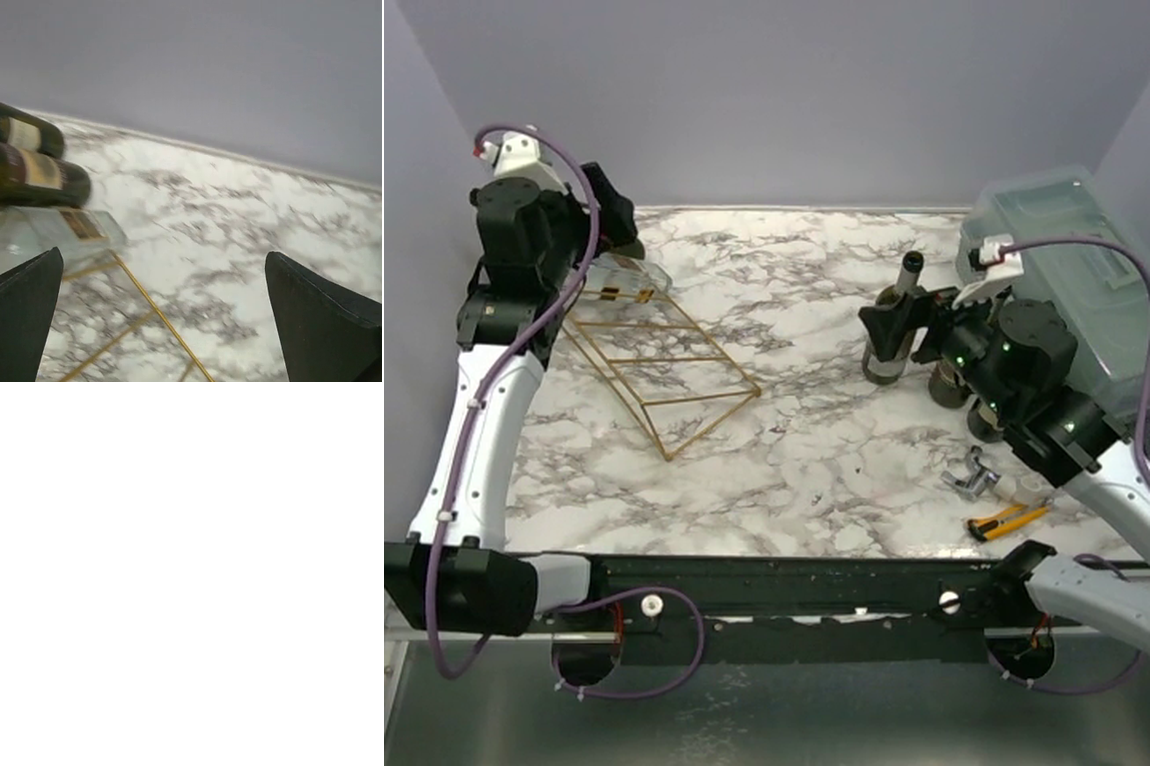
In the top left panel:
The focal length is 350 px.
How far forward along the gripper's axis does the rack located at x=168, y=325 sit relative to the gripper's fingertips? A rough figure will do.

Roughly 11 centimeters

